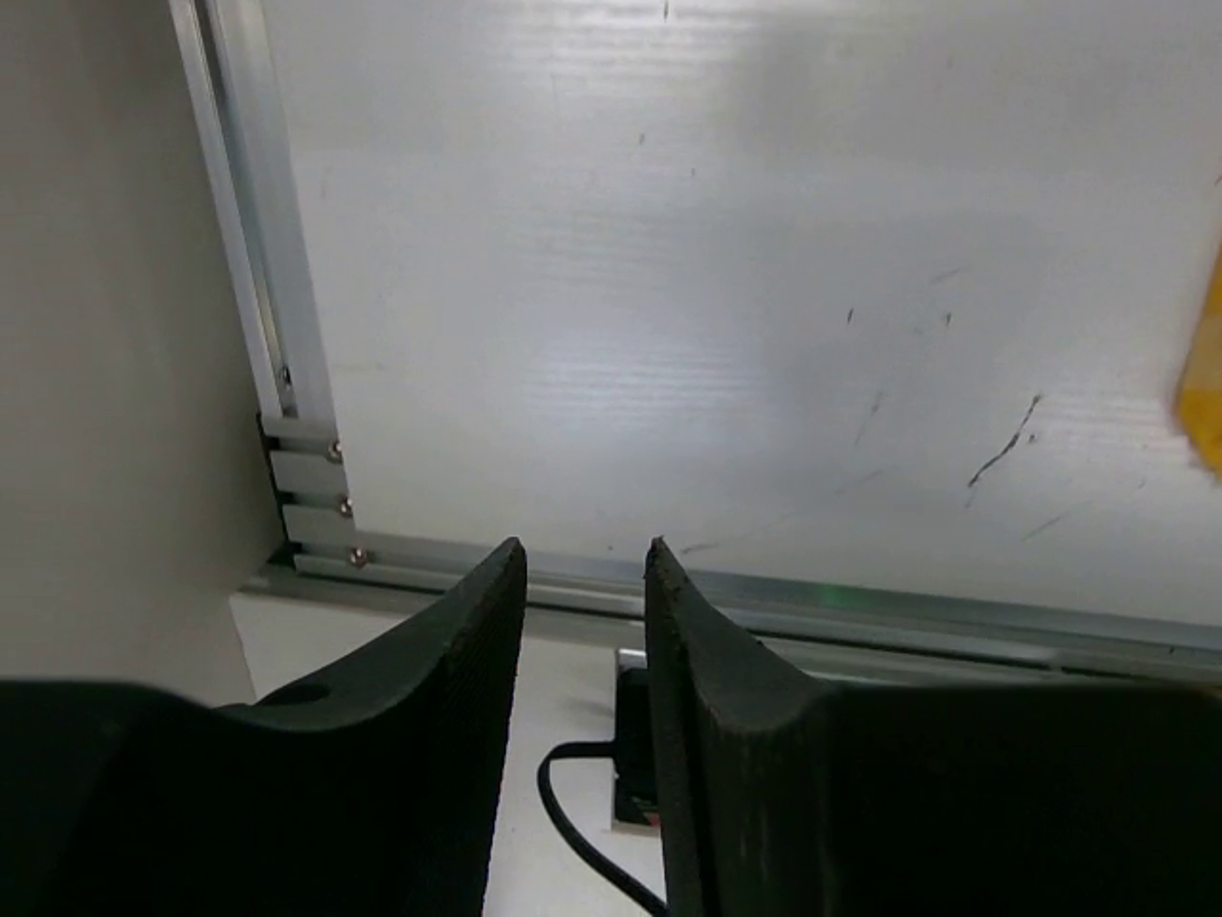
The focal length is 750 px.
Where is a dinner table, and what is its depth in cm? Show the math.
Location: (764, 287)
Edges: (319, 312), (1196, 312)
Apparent size = 1196 − 319 = 877 px
Physical size ≈ 31.0 cm
Depth = focal length × physical size / apparent size = 750 × 31.0 / 877 = 26.5 cm
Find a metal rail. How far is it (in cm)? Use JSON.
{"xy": [821, 608], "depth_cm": 32.0}
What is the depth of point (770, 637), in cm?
32.9
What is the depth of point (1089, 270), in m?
0.24
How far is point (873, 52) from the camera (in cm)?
22.2
